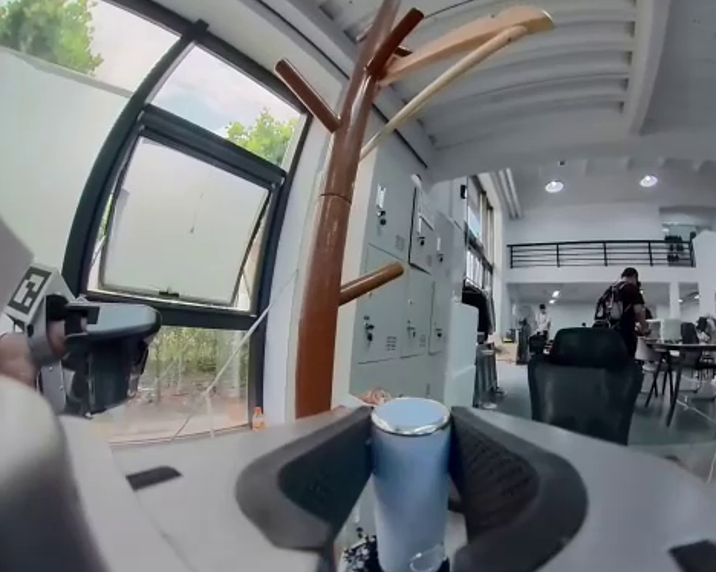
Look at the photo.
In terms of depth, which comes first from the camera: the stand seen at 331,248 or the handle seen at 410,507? the handle
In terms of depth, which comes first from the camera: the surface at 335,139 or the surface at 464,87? the surface at 335,139
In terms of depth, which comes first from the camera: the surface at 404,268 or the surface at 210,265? the surface at 404,268
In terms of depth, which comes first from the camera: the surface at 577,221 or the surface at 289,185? the surface at 289,185
